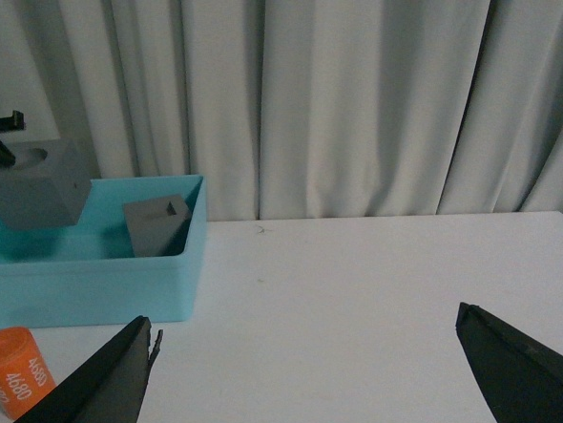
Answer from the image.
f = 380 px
In the pointing direction, the distance still to close between the jaws and the orange cylinder is 15.2 centimetres.
The alignment correction needed for the orange cylinder in the end effector's frame is 22.5 centimetres to the left and 18.6 centimetres down.
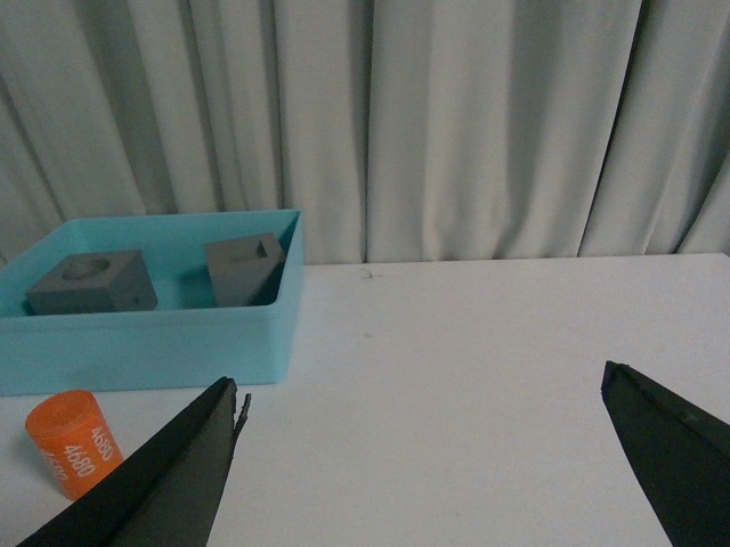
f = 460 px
In the pointing direction, the distance still to close between the jaws and the orange cylinder is 15.2 centimetres.
The alignment correction needed for the orange cylinder in the end effector's frame is 22.5 centimetres to the left and 18.7 centimetres down.
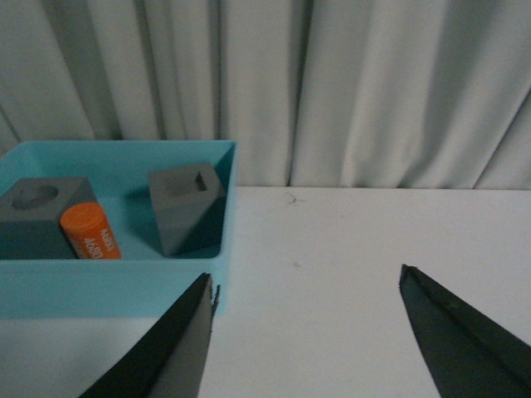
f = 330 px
In the pointing direction, the distance still to close between the jaws and the orange cylinder is 23.3 centimetres.
